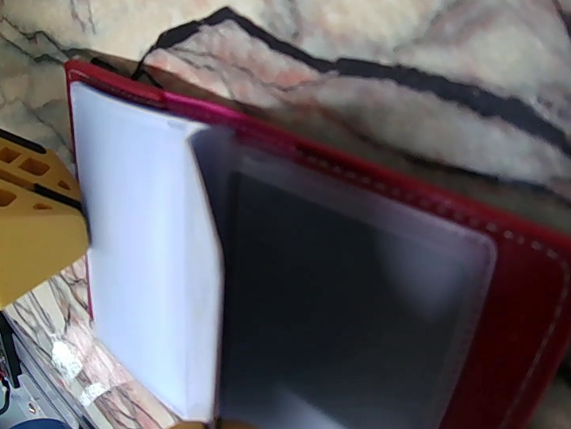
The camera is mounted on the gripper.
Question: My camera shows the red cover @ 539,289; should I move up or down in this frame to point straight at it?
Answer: up

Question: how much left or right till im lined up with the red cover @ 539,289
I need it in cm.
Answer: 4.4 to the right

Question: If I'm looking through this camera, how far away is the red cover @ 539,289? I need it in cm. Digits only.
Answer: 6.3

